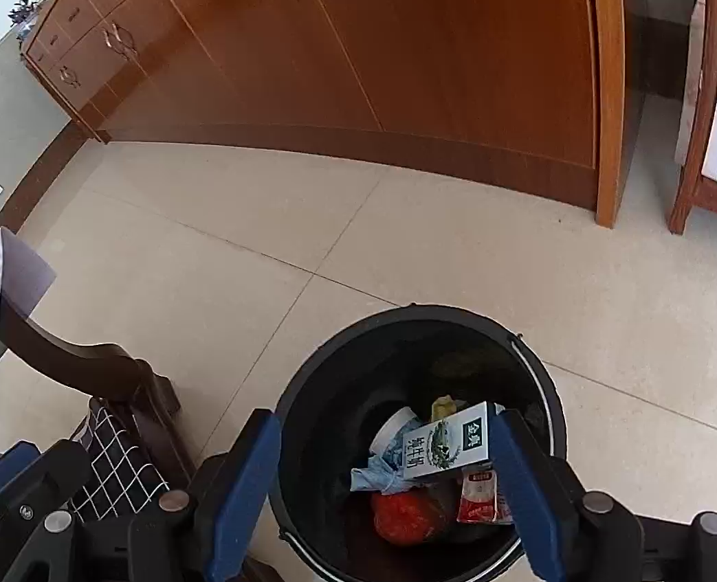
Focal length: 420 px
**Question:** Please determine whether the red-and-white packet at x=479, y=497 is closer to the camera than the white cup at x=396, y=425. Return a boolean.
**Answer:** true

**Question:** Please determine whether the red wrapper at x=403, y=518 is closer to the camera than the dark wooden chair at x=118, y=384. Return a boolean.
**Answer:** true

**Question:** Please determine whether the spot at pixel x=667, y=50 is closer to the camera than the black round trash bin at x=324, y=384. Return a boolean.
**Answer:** false

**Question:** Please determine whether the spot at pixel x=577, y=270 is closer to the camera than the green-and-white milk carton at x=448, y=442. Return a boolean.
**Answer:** false

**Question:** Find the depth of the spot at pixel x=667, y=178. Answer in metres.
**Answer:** Depth: 0.571 m.

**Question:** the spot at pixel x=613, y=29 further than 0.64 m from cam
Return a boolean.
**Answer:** false

